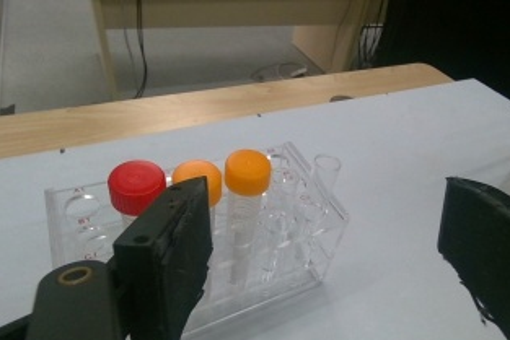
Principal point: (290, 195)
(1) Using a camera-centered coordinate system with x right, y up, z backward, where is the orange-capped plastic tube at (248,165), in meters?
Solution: [-0.018, 0.013, -0.158]
